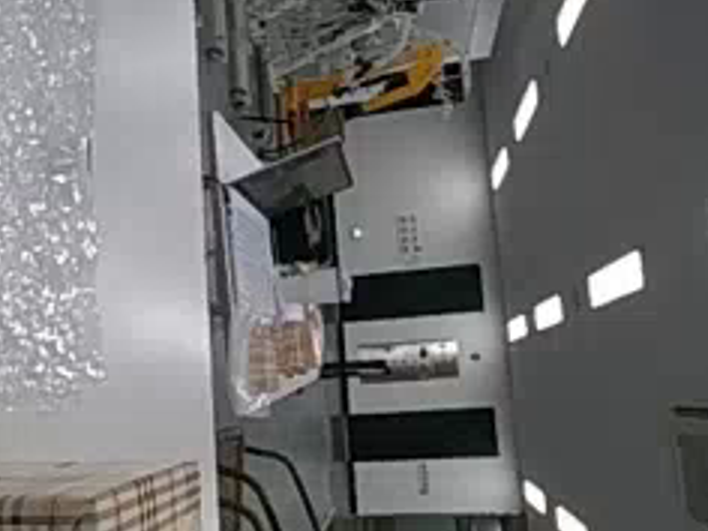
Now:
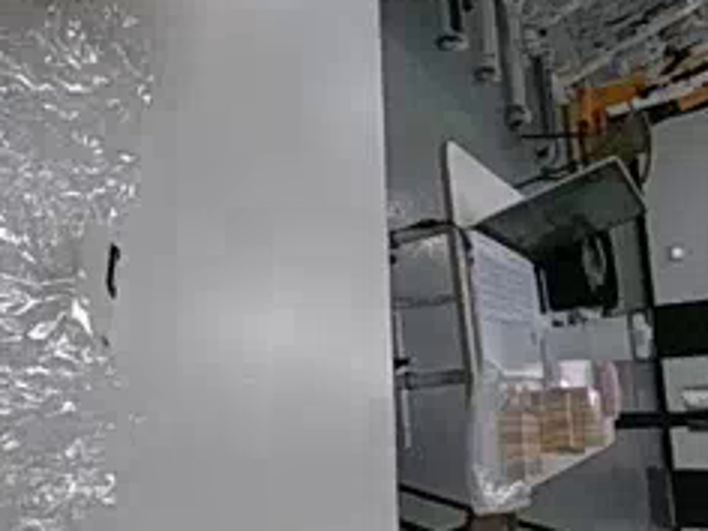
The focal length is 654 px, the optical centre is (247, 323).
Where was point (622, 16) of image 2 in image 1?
[327, 23]
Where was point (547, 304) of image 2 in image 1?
[277, 257]
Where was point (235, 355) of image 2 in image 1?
[124, 243]
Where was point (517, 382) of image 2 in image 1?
[259, 316]
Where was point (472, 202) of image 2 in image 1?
[229, 164]
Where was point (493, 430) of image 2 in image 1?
[245, 351]
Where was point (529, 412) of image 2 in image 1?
[269, 338]
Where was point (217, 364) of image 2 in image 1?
[115, 247]
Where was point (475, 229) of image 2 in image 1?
[232, 186]
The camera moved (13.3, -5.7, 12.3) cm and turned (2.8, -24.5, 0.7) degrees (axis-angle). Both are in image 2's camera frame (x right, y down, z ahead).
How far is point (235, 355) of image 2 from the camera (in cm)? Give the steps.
In image 1: (124, 243)
Lens distortion: small
Without the rotation = (124, 243) rotated by (-2.8, 24.5, -0.7) degrees = (407, 275)
Shift in x = 407 - 235 = 172 px
Pixels from centre = 407 - 247 = 160 px
Depth = (focal length * move right - pixels from centre * move ahead) / shift = (654 * 13.3 - 160 * 12.3) / 172 = (8698.2 - 1968) / 172 = 6730.2 / 172 = 39.1 cm
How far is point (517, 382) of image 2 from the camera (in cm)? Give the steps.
In image 1: (259, 316)
Lens distortion: small
Without the rotation = (259, 316) rotated by (-2.8, 24.5, -0.7) degrees = (560, 347)
Shift in x = 560 - 517 = 43 px
Pixels from centre = 560 - 247 = 313 px
Depth = (focal length * move right - pixels from centre * move ahead) / shift = (654 * 13.3 - 313 * 12.3) / 43 = (8698.2 - 3849.9) / 43 = 4848.3 / 43 = 112.8 cm
